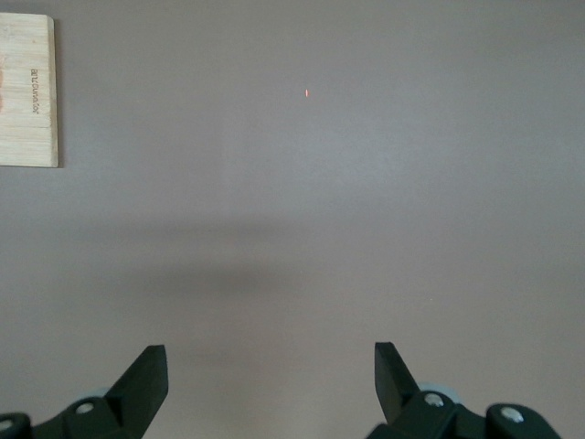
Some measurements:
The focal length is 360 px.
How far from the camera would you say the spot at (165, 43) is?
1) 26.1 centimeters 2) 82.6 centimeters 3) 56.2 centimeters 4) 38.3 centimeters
3
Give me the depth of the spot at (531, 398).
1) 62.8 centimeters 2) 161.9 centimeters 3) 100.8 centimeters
1
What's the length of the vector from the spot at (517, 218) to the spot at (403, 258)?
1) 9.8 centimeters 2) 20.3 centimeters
2
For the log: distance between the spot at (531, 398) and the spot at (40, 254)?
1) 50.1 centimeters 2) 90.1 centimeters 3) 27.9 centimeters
2
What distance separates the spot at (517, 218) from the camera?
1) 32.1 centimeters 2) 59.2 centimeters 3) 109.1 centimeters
2
